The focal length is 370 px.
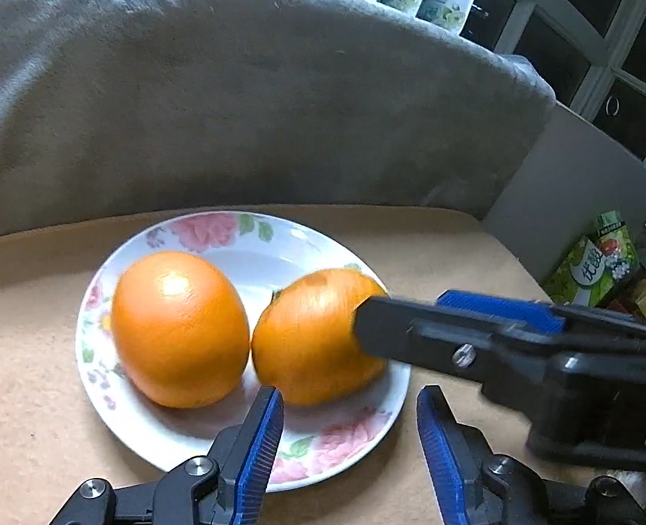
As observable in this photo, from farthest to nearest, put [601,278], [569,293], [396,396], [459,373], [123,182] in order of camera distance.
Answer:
[569,293]
[601,278]
[123,182]
[396,396]
[459,373]

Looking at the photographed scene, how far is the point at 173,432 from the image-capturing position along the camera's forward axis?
142 mm

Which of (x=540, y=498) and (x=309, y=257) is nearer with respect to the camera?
(x=540, y=498)

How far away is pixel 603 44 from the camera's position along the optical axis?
114.0 centimetres

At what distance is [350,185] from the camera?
310 mm

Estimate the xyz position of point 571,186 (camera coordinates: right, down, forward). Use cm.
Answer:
(37.0, -12.5, 46.1)

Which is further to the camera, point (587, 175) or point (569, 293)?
point (569, 293)

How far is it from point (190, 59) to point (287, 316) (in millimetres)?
158

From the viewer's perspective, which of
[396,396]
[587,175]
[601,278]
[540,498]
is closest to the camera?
[540,498]

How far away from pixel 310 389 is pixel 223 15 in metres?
0.21

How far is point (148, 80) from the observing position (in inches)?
7.02

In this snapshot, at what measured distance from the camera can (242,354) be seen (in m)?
0.15

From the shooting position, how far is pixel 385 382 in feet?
0.60

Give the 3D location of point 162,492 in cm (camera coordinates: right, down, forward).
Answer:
(-3.6, 4.9, 6.4)

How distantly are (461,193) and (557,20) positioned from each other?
1.36 metres

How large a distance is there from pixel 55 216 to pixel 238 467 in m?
0.21

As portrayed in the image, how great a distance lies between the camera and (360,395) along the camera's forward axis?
18.0 cm

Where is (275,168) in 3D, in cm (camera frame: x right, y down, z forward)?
(-3.5, -7.0, 26.8)

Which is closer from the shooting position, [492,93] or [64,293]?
[64,293]

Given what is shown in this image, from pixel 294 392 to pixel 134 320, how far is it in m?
0.07

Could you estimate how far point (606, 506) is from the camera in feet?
0.15

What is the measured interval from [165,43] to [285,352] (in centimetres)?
17.9

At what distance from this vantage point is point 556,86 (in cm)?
132.3
